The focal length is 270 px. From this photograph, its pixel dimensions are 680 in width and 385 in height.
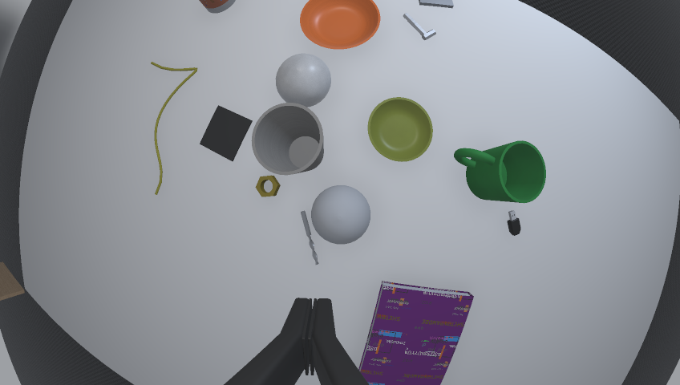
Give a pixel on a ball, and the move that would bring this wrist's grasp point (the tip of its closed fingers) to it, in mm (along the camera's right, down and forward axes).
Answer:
(341, 214), offset (11, -26, 173)

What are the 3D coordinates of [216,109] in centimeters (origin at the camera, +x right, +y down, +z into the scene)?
(-17.2, -11.6, 34.2)

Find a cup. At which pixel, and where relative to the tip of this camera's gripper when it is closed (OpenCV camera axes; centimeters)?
(288, 139), offset (-5.2, -11.2, 22.2)

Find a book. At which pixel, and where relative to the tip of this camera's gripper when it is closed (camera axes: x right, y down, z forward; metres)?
[413, 334], offset (0.107, 0.140, 0.219)

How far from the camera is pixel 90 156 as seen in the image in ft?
1.175

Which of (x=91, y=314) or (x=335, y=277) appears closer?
(x=335, y=277)

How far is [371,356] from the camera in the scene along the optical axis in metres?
0.320

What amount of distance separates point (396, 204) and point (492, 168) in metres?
0.127

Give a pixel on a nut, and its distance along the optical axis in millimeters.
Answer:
[261, 183], 332 millimeters

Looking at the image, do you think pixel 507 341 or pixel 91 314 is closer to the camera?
pixel 507 341

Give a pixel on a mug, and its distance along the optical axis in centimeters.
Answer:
[515, 172], 30.1 centimeters

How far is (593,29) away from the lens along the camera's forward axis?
916mm

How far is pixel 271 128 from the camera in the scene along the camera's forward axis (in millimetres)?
266

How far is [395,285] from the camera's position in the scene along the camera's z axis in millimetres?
333

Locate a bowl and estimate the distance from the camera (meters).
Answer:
[400,129], 0.329 meters

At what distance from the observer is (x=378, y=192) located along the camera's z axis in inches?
13.22

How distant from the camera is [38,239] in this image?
0.374 m

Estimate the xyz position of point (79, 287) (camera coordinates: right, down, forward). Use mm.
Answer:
(-557, 203, 365)

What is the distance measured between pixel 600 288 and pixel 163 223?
0.764 metres

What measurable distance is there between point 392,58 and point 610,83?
463 millimetres

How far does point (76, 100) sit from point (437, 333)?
793 millimetres

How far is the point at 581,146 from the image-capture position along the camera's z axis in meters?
0.319
